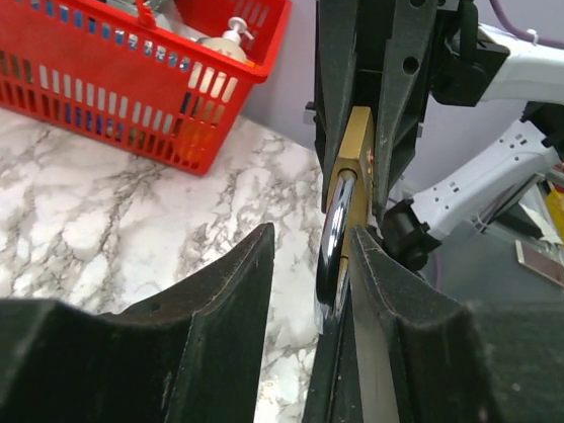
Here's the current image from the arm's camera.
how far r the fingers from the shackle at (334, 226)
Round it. 0.01 m.
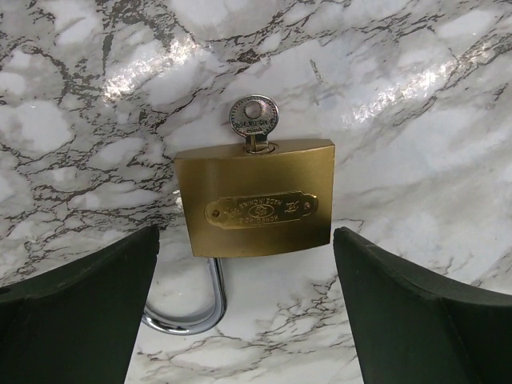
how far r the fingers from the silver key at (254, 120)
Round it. 0.05 m.
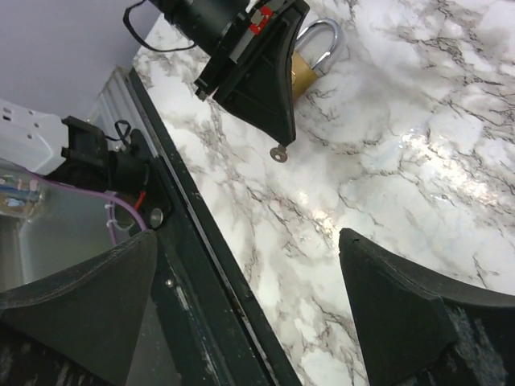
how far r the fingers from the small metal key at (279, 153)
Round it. 0.21 m.
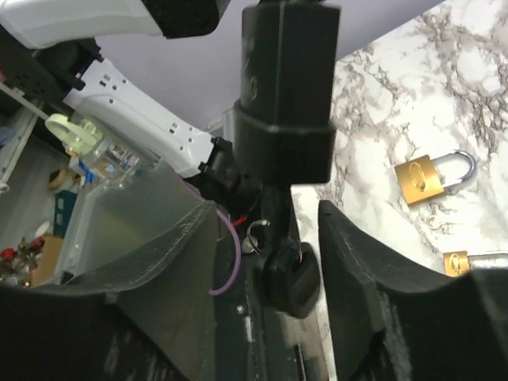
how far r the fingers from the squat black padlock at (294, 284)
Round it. 0.03 m.
